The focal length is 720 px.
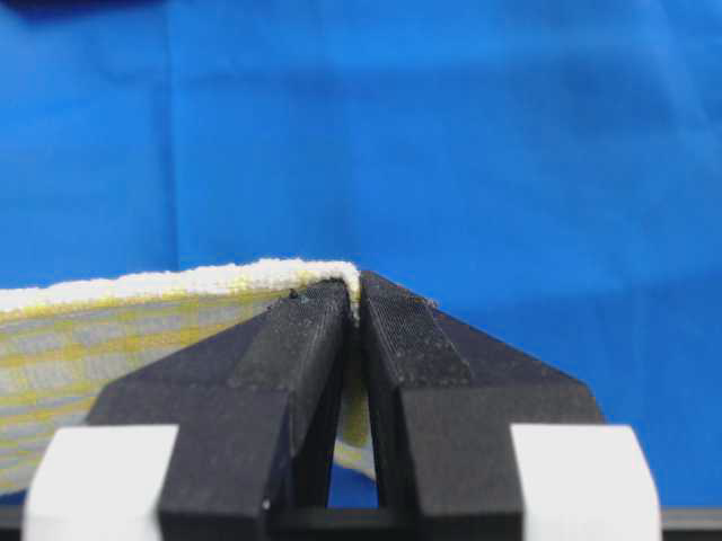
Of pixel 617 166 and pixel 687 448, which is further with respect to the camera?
pixel 617 166

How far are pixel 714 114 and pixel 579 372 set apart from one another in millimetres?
162

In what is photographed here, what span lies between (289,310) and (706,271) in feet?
0.819

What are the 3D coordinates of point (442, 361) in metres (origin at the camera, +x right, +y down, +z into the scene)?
(0.012, 0.012, 0.090)

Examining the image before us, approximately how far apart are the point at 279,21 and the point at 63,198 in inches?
5.73

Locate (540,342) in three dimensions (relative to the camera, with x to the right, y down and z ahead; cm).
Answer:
(7.8, 3.1, 28.9)

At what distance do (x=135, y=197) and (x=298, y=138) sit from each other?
8.0 cm

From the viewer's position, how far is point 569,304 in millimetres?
297

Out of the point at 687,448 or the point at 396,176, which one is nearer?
the point at 687,448

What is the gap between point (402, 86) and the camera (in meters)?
0.358

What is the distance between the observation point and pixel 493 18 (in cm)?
38.1

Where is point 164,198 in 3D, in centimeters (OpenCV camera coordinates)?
(-8.2, -3.0, 32.0)

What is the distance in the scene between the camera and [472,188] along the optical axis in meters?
0.327

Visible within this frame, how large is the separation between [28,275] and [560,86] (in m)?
0.264

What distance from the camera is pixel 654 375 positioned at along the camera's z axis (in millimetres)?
282

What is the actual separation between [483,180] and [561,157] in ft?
0.134

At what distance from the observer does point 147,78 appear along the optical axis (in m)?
0.356

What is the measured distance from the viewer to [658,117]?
1.147ft

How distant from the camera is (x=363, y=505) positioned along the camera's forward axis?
0.252m

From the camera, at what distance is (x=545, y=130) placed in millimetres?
345
